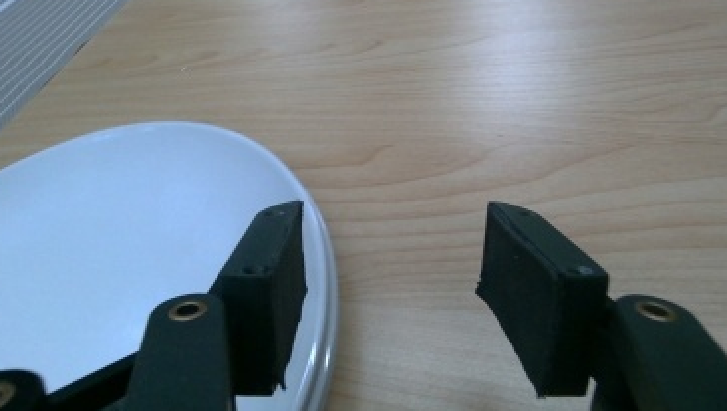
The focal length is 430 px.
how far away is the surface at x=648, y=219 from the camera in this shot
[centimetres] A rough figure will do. 17 centimetres
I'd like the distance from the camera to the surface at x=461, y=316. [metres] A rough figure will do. 0.15 metres
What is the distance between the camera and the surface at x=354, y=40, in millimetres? 281 millimetres
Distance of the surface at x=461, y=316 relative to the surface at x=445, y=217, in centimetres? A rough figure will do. 4 centimetres
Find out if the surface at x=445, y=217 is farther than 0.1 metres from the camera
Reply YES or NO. YES
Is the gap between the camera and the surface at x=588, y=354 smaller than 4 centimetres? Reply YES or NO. NO
